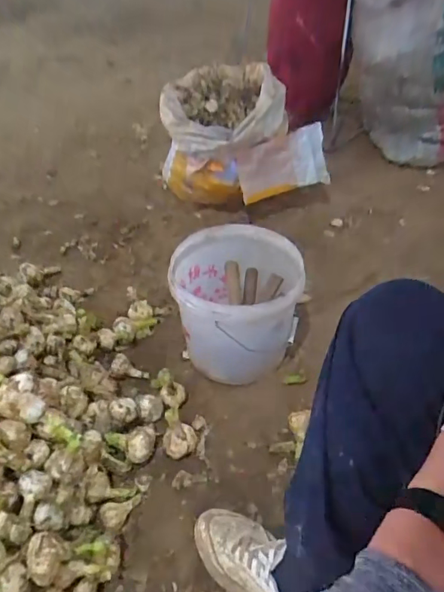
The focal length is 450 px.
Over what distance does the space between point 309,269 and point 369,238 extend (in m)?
0.220

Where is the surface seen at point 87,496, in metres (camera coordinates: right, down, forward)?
(-0.214, 0.319, 0.722)

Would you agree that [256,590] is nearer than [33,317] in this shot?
Yes

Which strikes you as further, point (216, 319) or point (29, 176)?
point (29, 176)

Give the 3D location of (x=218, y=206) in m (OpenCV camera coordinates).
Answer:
(-0.011, -0.257, 1.302)

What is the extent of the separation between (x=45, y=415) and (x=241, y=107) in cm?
88.0

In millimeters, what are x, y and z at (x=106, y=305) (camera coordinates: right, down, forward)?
(-269, 23, 1061)

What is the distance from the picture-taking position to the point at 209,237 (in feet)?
2.969

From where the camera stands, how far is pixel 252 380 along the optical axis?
35.11 inches

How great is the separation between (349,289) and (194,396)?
1.452ft

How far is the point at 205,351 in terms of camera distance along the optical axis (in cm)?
79.5

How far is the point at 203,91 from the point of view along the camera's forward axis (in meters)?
1.121

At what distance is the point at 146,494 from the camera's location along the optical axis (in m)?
0.759

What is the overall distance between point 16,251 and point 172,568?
0.866 meters

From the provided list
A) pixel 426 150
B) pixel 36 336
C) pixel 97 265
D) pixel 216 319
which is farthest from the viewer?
pixel 426 150

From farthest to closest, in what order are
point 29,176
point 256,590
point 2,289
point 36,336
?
point 29,176 > point 2,289 > point 36,336 > point 256,590

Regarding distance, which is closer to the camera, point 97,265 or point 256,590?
point 256,590

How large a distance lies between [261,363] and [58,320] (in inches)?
16.79

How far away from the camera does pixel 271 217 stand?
123.8cm

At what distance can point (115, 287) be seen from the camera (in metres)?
1.084

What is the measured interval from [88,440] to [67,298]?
39.8 centimetres

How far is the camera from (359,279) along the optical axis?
1087mm

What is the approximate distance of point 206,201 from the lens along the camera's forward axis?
1.293 m
